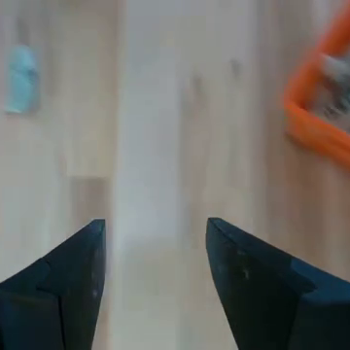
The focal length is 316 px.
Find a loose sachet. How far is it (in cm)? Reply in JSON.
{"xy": [21, 80], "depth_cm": 23.1}
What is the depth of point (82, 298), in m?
0.073
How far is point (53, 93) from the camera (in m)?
0.234
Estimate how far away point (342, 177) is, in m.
0.184
